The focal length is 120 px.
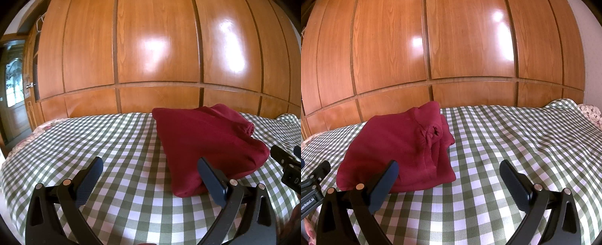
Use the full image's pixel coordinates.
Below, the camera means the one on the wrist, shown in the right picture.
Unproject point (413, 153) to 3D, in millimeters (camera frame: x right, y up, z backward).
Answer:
(-58, -46, -174)

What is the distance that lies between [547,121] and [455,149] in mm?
369

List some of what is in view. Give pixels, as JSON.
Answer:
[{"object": "floral cloth", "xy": [593, 115]}]

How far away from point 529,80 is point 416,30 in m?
0.546

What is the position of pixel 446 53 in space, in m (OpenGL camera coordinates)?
(-0.018, 0.265, -0.422)

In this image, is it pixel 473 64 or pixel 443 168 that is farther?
pixel 473 64

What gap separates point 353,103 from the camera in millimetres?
458

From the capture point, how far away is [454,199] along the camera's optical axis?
145 millimetres

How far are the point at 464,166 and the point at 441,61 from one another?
39.1cm

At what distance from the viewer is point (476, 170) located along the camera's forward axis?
0.192 meters

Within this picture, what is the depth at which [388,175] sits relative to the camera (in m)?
0.081

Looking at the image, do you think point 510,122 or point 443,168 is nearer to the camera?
point 443,168

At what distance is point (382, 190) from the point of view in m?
0.069

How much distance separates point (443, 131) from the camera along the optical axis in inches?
9.81

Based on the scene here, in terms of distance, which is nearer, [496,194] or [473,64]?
[496,194]

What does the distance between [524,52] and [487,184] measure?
1.849ft

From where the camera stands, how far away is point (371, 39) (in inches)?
13.92

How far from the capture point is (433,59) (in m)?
0.427
